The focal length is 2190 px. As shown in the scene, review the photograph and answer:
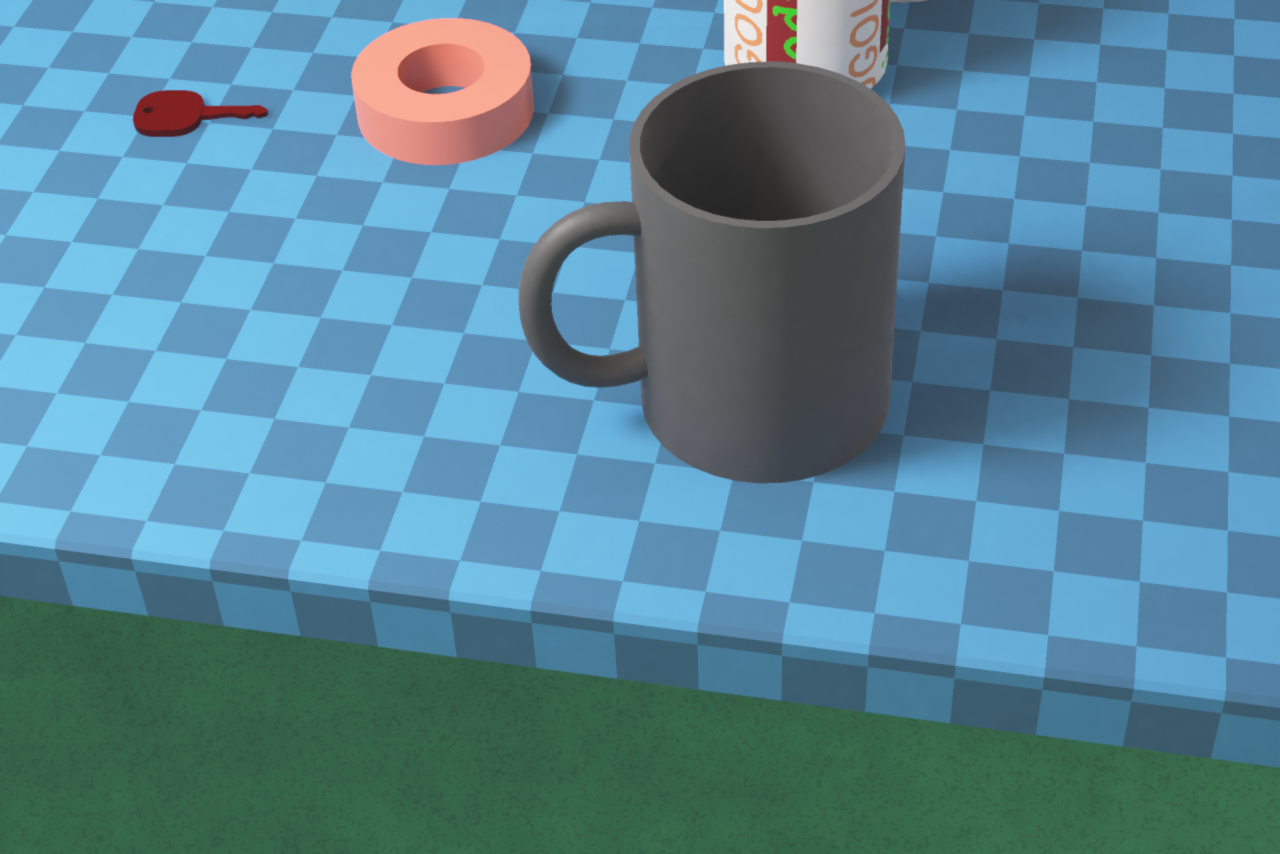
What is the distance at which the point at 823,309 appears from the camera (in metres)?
0.62

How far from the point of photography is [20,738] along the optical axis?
1.39 m

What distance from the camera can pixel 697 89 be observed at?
0.65 m

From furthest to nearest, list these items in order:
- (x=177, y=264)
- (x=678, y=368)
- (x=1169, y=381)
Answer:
(x=177, y=264)
(x=1169, y=381)
(x=678, y=368)

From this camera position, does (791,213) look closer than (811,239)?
No

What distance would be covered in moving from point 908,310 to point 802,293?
0.378 feet

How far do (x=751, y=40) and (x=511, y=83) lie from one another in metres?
0.09

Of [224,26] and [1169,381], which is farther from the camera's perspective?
[224,26]

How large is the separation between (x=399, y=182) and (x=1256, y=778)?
2.565 feet

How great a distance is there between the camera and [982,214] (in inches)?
29.88

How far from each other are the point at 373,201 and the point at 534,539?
177 mm

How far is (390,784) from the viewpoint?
1.36 m

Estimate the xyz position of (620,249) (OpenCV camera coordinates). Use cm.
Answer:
(-0.7, -6.1, 75.2)

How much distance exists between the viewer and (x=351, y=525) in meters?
0.66

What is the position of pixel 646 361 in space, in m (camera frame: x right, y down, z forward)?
(0.002, -0.020, 0.669)

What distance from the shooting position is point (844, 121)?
0.66 meters

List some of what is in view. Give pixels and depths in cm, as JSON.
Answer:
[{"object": "key", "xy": [183, 113], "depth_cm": 81.3}, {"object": "mug", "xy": [749, 297], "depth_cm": 61.8}]

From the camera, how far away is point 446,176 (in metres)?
0.79
